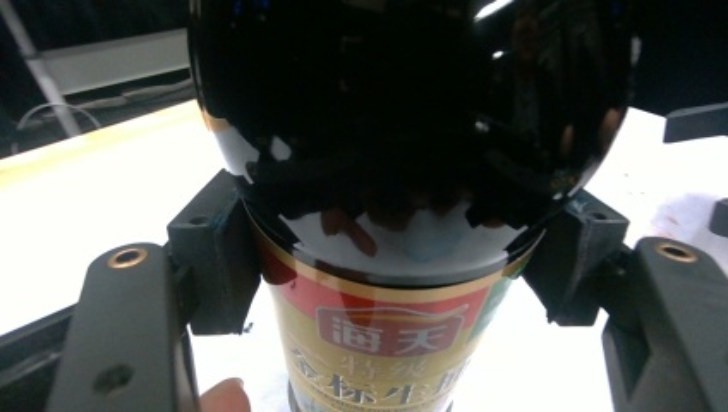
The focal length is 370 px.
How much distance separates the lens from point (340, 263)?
0.233 feet

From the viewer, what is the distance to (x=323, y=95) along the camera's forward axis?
5.3 centimetres

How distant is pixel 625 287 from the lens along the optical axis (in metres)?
0.076

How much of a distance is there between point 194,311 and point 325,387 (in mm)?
42

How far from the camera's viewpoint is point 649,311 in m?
0.065

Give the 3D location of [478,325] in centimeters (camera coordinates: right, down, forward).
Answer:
(2.7, 2.8, 8.9)

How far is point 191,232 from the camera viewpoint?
0.248 ft

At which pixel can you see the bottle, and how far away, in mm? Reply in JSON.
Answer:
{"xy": [404, 172], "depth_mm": 57}

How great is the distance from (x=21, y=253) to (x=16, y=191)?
7.1 cm

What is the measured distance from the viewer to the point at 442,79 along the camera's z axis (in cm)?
5.0

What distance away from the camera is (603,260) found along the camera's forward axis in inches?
3.23

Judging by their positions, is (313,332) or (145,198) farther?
(145,198)

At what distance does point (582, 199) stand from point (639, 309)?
2.8 centimetres

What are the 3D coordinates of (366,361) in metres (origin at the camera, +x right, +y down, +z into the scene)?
(0.001, 0.037, 0.089)

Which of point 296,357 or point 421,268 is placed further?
point 296,357

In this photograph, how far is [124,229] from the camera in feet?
0.981

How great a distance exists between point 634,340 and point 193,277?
0.298 feet

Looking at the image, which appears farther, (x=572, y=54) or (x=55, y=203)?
(x=55, y=203)
